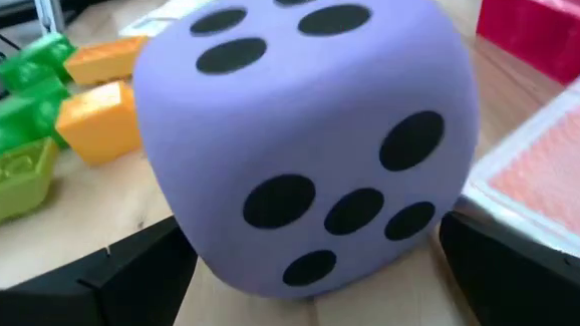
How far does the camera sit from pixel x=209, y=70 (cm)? The camera is 6.3 cm from pixel x=209, y=70.
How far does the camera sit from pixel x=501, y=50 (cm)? The camera is 19.1 cm from pixel x=501, y=50.
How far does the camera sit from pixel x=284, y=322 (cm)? The camera is 10.9 cm from pixel x=284, y=322.
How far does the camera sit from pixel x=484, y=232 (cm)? The camera is 8.6 cm from pixel x=484, y=232.
